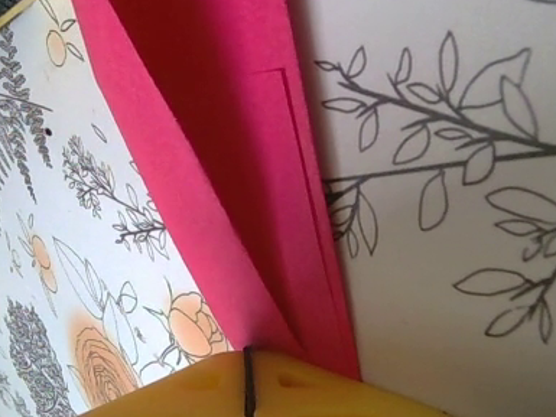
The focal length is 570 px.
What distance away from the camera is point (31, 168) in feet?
0.47

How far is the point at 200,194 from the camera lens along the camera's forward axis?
0.280 ft

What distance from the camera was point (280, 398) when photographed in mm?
75

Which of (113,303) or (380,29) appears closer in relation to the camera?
(380,29)

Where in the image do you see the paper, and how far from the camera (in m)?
(198, 106), 0.079 m

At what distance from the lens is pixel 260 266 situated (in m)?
0.08

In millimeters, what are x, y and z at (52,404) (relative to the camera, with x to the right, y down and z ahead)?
(-78, 68, 197)

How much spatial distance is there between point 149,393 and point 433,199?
45 mm

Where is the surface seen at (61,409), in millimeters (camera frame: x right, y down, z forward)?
(-73, 67, 191)

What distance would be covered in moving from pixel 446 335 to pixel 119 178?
71mm

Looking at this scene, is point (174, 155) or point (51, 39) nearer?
point (174, 155)

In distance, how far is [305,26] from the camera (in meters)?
0.07

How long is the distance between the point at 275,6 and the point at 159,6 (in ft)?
0.07

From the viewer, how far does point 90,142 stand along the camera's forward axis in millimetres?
116

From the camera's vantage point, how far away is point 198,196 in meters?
0.09

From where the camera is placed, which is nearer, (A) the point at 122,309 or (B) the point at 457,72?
(B) the point at 457,72

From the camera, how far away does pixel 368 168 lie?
6.7 cm

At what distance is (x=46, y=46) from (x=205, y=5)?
0.06m
